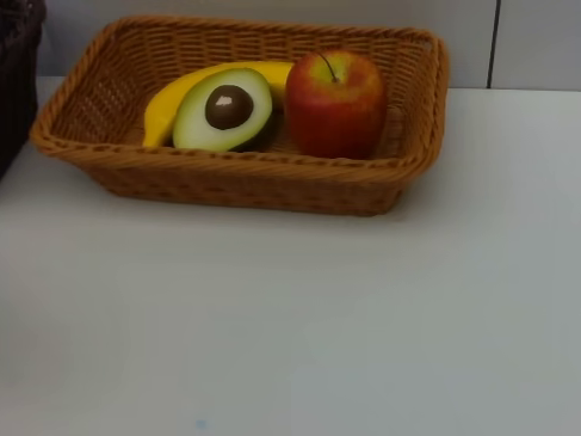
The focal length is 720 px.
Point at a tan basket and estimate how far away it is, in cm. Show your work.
Location: (226, 184)
Edge pixels: (45, 104), (444, 125)
Apparent size = sqrt((444 - 45)^2 + (125 - 104)^2) = 400 px
True size: about 30.0 cm
Depth = focal length * true size / apparent size = 720 * 30.0 / 400 = 54.0 cm
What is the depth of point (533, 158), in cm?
63.0
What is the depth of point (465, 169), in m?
0.618
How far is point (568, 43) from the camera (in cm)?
66.8
